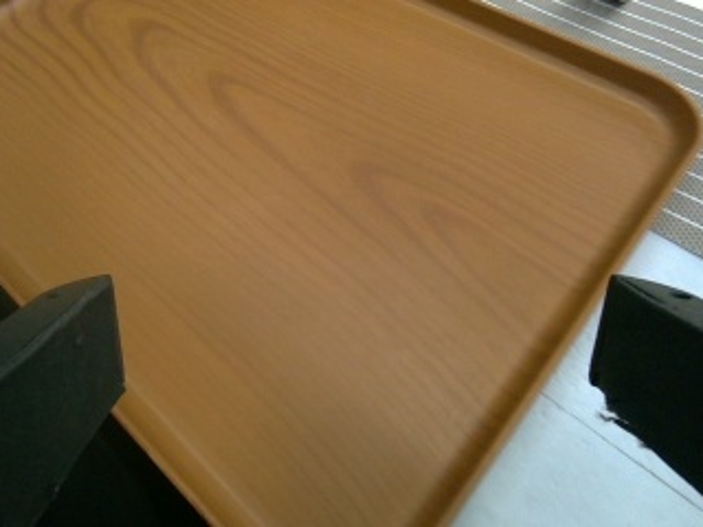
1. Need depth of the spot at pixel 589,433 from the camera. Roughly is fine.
Estimated at 17cm.
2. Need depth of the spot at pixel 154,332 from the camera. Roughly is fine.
Estimated at 18cm.
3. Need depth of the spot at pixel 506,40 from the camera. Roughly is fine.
Estimated at 26cm.
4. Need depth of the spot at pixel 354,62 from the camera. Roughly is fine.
Estimated at 25cm.
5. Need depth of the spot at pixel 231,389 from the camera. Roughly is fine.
Estimated at 17cm.
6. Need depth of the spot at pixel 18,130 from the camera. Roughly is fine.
Estimated at 24cm.
